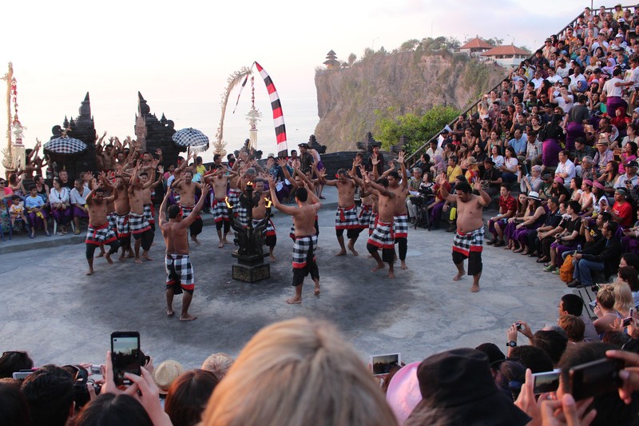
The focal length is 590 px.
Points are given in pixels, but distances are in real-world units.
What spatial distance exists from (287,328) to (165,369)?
11.2ft

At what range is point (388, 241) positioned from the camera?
969 cm

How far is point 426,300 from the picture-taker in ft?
28.2

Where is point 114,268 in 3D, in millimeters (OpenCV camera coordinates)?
(-3593, 967, 10430)

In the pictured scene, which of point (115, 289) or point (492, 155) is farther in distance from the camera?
point (492, 155)

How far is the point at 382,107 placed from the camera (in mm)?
56750

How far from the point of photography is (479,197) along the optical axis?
351 inches

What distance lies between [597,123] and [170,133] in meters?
10.6

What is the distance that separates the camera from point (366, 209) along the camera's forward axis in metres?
11.2

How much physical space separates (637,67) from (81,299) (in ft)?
41.0

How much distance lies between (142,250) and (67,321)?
3.68 metres

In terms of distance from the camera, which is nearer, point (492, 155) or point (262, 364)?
point (262, 364)

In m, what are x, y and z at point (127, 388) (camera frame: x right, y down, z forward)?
(-0.90, 0.82, 2.80)

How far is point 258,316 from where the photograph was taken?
8.05 m

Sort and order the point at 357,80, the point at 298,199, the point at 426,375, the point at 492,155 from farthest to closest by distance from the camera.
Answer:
the point at 357,80
the point at 492,155
the point at 298,199
the point at 426,375

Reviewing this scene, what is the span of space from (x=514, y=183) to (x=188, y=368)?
8896 millimetres

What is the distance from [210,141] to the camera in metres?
17.0

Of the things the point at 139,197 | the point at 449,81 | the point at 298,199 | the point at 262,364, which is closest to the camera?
the point at 262,364

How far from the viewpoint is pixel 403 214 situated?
33.3 ft

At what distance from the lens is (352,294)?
29.1 ft

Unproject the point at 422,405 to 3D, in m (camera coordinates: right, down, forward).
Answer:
(0.37, 0.69, 2.12)

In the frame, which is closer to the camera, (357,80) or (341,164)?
(341,164)

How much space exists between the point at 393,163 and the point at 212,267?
6702 mm
